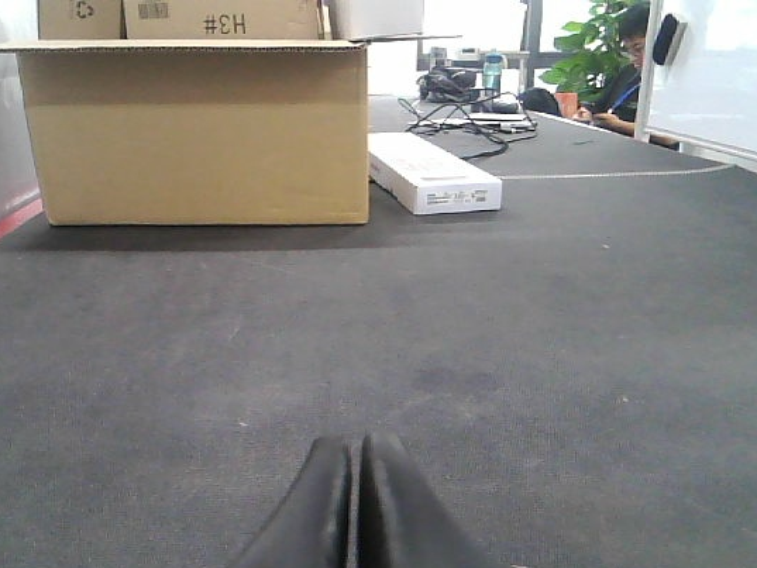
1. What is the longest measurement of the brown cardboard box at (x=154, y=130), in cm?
43.7 centimetres
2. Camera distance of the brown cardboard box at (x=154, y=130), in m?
0.920 metres
